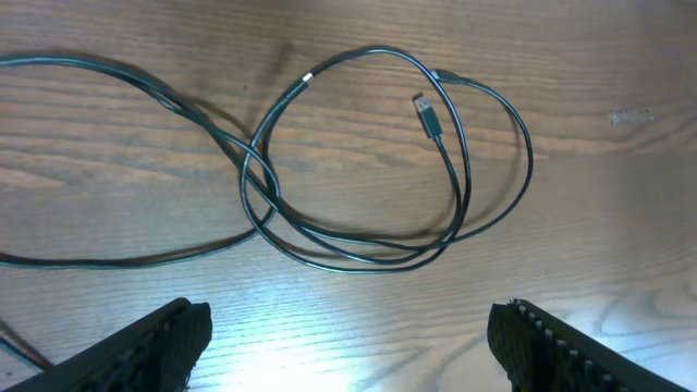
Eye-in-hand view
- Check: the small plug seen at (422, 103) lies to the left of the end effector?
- no
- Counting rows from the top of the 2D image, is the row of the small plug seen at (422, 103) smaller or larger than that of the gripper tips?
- smaller
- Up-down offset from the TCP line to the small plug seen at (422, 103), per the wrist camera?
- 0.3 cm up
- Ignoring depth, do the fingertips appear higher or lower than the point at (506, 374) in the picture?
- higher
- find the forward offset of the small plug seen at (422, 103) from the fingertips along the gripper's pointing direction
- 26.8 cm
